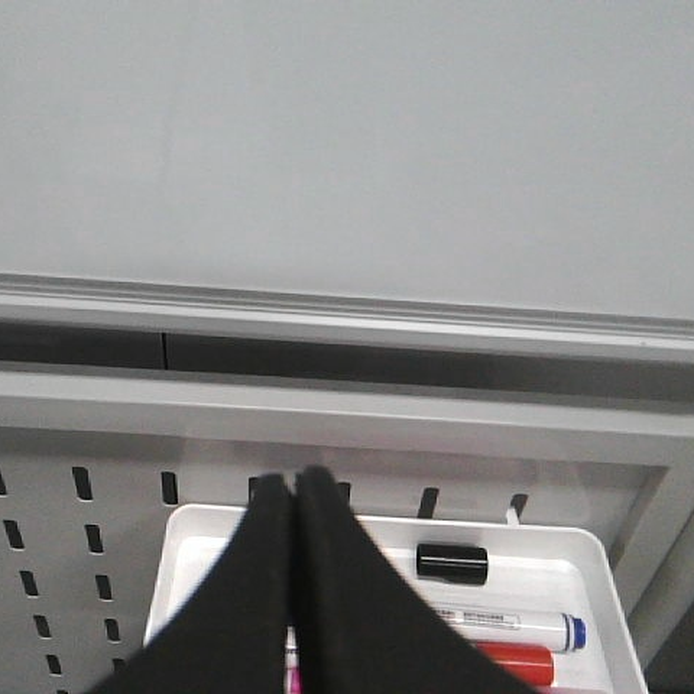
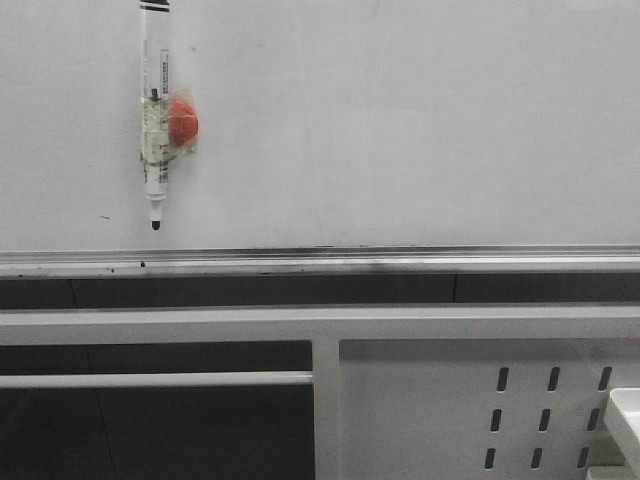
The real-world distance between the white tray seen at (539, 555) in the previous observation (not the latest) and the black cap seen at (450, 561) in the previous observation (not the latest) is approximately 0.044 m.
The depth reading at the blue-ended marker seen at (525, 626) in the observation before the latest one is 0.305 m.
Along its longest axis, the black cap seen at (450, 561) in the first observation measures 0.033 m.
